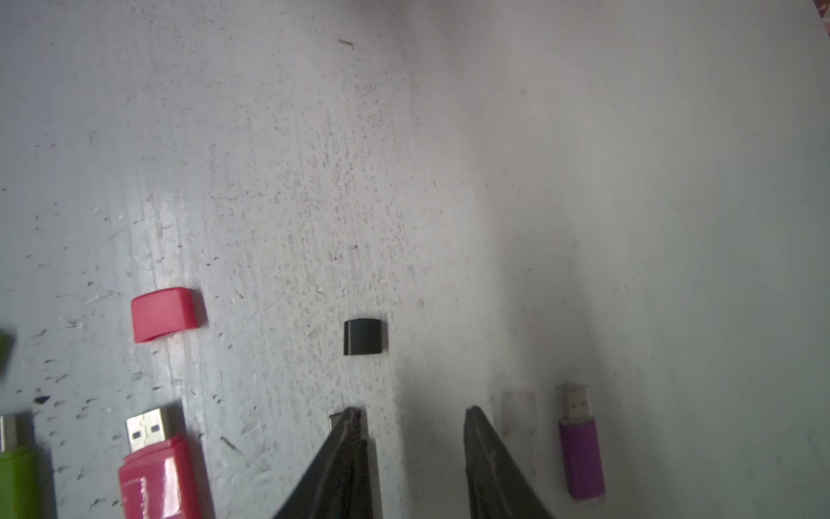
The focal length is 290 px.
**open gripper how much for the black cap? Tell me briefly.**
Best guess: 16 millimetres.

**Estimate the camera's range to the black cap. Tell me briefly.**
Close to 128 millimetres.

